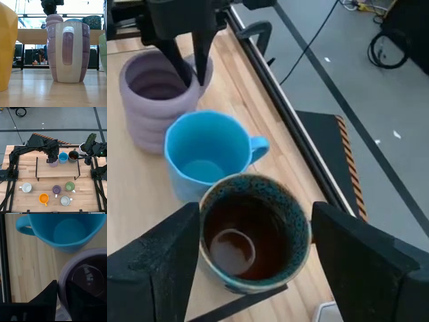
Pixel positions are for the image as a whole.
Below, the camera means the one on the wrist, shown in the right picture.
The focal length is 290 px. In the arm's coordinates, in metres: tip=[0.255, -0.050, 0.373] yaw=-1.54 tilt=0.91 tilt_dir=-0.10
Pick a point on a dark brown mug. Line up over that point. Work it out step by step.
Dark brown mug: pixel (252, 234)
Where the gripper would land: (218, 277)
Error right in the image ≈ 0.048 m
Error up in the image ≈ 0.063 m
Image right, in the arm's axes = (cos(yaw), sin(yaw)) = (cos(-1.54), sin(-1.54)) = (0.031, -1.000)
Image up, in the arm's axes = (-sin(yaw), cos(yaw)) = (1.000, 0.031)
Move = error right · image right + error up · image up = 0.048 · (0.031, -1.000) + 0.063 · (1.000, 0.031) = (0.064, -0.046) m
Goal = tip + move = (0.255, -0.050) + (0.064, -0.046) = (0.319, -0.096) m
Length of the move = √(0.064² + (-0.046)²) = 0.079 m
Already lined up (within 0.02 m)? 0.079 ≥ 0.02, so no
